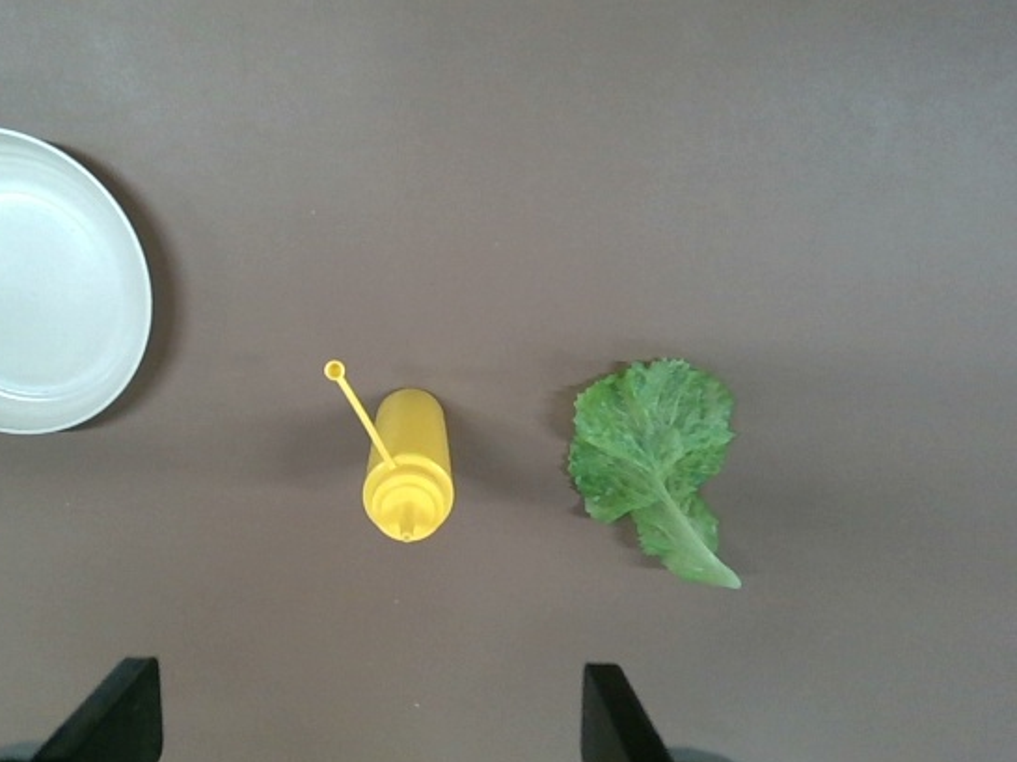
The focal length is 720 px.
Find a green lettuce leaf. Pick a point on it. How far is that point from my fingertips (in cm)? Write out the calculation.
Where the fingertips would meet: at (378, 679), depth ≈ 16.4 cm
Green lettuce leaf: at (654, 433), depth ≈ 48.9 cm
Forward = object depth − fingertip depth = 48.9 − 16.4 = 32.5 cm
Right of the fingertips ≈ 16.6 cm
Down from the fingertips ≈ -4.9 cm
Distance = √(forward² + right² + down²) = √(32.5² + 16.6² + (-4.9)²) = 36.8 cm
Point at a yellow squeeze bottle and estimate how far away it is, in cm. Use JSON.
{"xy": [410, 483], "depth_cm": 36.5}
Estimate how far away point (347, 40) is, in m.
0.439
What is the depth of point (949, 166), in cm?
45.1
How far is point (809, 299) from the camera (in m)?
0.478
